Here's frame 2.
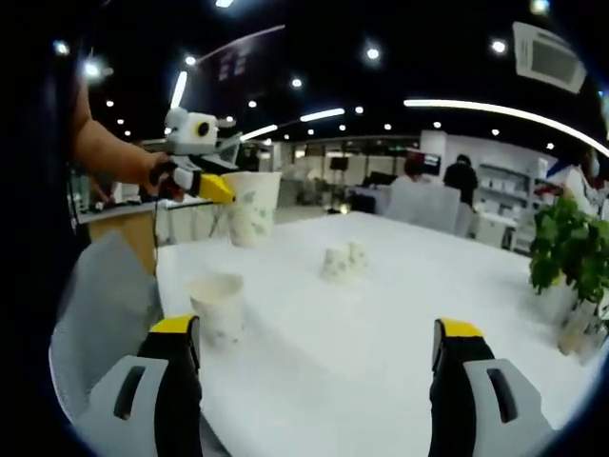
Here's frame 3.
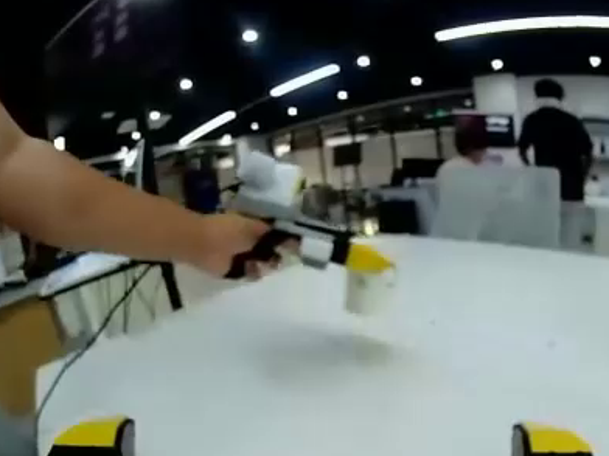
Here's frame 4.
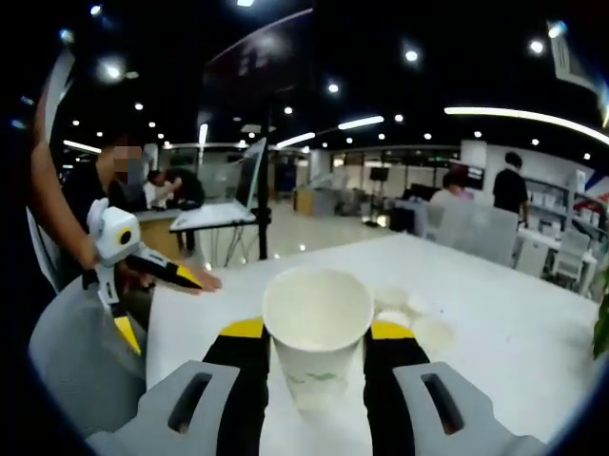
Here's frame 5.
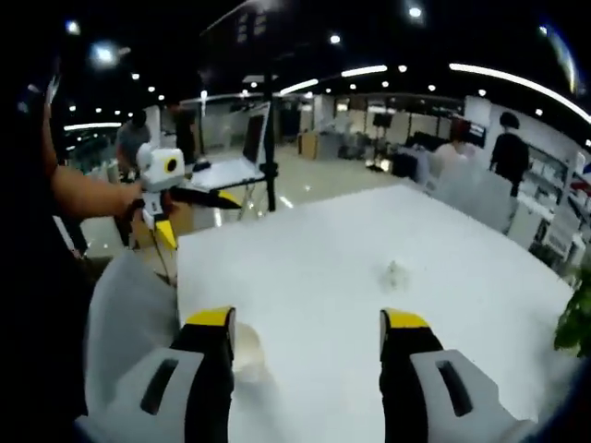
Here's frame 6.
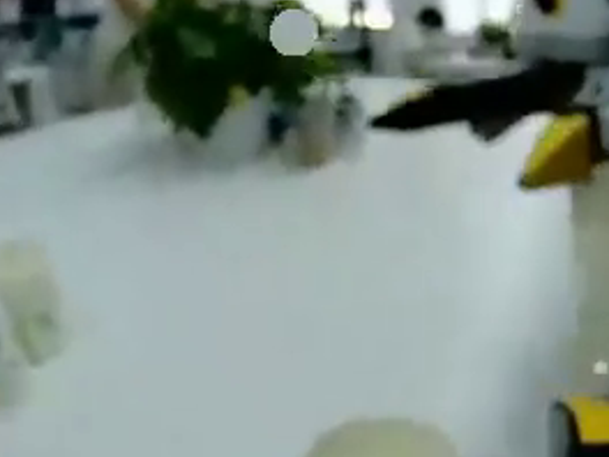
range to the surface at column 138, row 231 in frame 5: 60.4 inches
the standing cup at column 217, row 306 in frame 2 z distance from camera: 8.1 inches
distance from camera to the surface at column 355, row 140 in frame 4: 210.4 inches
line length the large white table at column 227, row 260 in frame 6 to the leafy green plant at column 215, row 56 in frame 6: 13.5 inches
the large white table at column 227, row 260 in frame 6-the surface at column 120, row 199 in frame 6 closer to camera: the large white table at column 227, row 260 in frame 6
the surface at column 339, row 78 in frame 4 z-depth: 103.8 inches
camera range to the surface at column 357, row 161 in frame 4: 215.1 inches
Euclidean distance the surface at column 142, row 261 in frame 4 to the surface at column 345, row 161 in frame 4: 229.3 inches
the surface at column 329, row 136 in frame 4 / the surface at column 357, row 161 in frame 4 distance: 44.4 inches
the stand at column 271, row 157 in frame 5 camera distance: 29.6 inches
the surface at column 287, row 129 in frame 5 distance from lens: 224.4 inches
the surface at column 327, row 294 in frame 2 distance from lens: 15.9 inches
